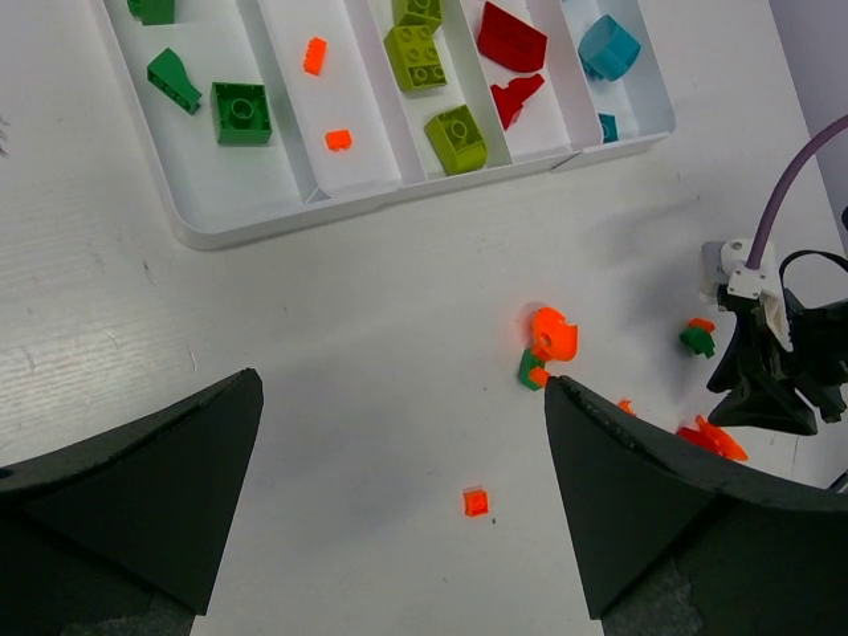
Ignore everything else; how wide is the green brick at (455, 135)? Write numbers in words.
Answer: thirty-nine millimetres
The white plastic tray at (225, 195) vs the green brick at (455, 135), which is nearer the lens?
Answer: the white plastic tray
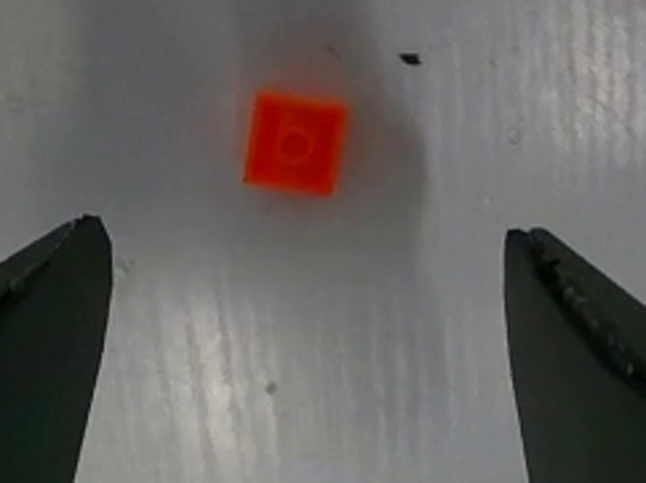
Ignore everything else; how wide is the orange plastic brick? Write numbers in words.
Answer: sixteen millimetres
